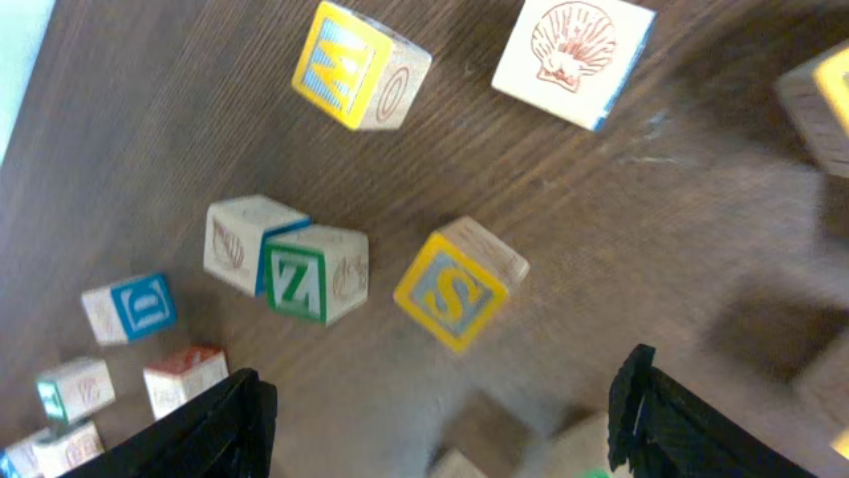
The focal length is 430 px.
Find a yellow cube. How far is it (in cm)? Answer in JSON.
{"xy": [467, 271], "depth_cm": 13.7}
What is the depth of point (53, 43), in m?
0.257
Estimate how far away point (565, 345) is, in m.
0.163
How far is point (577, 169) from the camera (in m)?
0.148
